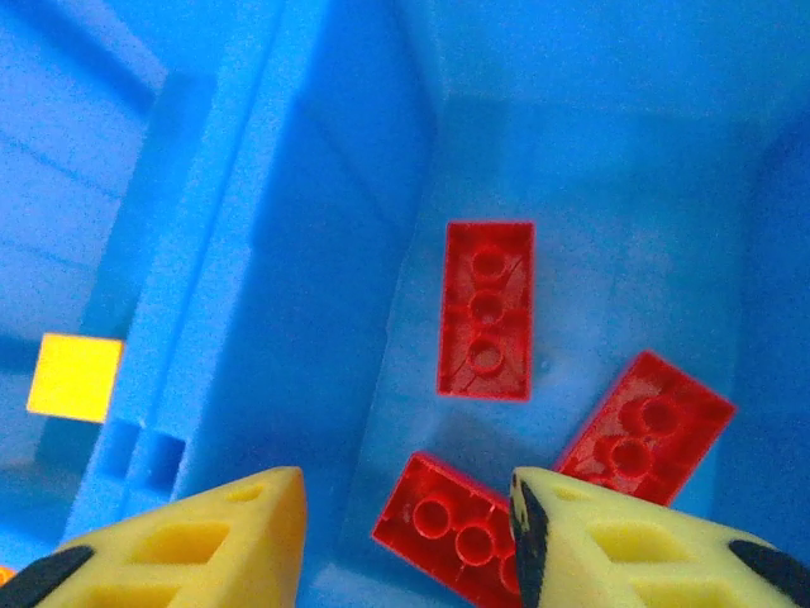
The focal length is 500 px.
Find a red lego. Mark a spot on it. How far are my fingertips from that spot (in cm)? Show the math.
Where the fingertips would meet: at (407, 493), depth ≈ 9.3 cm
Red lego: at (443, 522), depth ≈ 16.7 cm
Forward = object depth − fingertip depth = 16.7 − 9.3 = 7.4 cm
Right of the fingertips ≈ 1.4 cm
Down from the fingertips ≈ 3.8 cm
Distance = √(forward² + right² + down²) = √(7.4² + 1.4² + 3.8²) = 8.4 cm
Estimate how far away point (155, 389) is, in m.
0.102
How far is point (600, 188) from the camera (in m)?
0.198
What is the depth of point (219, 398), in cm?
10.4
